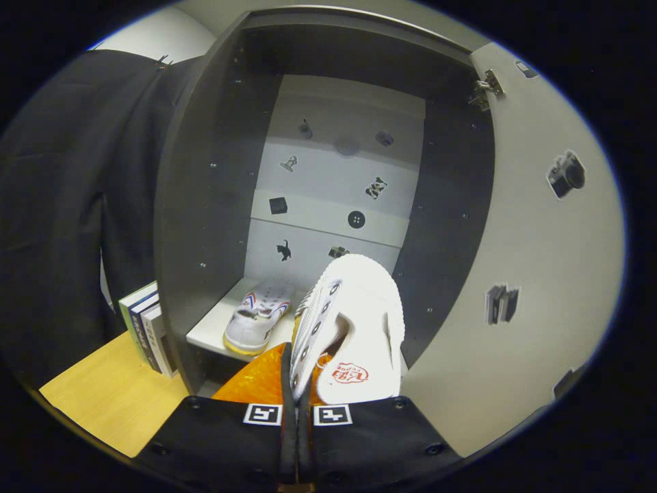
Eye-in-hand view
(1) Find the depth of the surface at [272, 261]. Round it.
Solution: Close to 21 inches.
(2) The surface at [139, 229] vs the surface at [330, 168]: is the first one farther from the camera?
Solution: yes
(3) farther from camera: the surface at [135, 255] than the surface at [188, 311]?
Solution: yes
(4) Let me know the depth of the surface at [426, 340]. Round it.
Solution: Roughly 11 inches from the viewpoint.
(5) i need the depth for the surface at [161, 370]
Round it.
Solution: About 15 inches.
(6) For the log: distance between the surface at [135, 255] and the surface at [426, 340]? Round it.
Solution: About 35 inches, straight-line.
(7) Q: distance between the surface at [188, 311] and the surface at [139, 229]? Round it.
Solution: Roughly 23 inches.
